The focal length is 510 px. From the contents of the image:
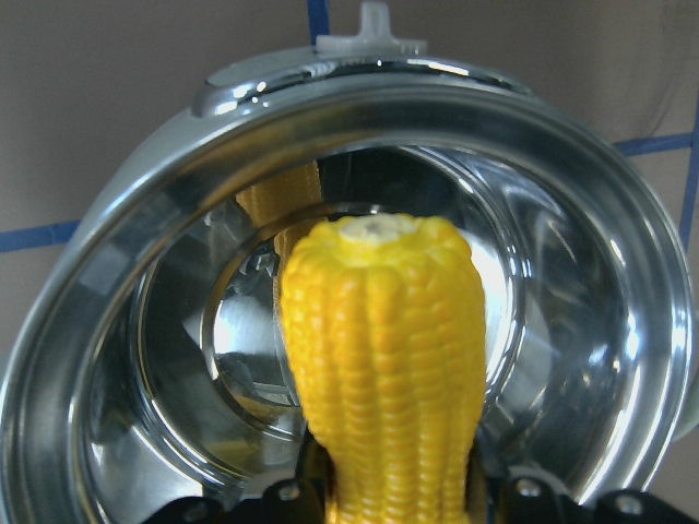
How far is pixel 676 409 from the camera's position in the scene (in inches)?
7.88

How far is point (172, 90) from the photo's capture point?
0.242 meters

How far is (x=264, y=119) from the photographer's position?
0.133 metres

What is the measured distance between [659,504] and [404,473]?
58 millimetres

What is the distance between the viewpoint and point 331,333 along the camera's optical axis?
121mm

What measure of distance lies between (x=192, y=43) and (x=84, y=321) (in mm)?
157

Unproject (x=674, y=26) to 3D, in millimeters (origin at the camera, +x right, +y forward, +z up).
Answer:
(190, 298, 139)

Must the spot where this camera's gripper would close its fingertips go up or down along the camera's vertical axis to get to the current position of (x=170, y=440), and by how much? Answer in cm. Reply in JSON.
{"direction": "down", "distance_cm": 2.0}

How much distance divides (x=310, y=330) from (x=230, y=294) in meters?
0.117

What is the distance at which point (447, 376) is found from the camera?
12.6 cm

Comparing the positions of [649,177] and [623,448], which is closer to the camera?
[623,448]

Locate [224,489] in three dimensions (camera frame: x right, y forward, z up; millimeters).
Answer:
(-60, 234, -106)

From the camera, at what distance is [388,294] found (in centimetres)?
11.7

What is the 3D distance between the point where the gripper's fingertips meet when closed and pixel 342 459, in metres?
0.032

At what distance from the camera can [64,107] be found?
233 millimetres

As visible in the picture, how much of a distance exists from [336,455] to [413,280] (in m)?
0.053

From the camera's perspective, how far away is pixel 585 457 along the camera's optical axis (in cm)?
22.1

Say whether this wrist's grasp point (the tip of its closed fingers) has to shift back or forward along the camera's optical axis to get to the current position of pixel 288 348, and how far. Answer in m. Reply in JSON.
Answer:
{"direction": "back", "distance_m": 0.027}

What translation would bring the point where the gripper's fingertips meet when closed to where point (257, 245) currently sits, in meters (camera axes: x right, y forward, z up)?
(-0.054, 0.058, 0.065)

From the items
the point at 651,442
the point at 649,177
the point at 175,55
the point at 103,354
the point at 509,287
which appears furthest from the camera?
the point at 649,177

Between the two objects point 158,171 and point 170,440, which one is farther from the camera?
point 170,440

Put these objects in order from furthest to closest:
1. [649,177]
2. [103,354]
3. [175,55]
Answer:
[649,177] → [175,55] → [103,354]

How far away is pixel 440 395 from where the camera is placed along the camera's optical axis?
12.7 centimetres

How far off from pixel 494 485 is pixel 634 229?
0.106 metres

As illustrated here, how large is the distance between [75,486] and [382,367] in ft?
0.346

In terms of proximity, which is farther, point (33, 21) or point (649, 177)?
point (649, 177)

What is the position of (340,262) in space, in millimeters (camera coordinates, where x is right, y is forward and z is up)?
(-3, 123, 0)
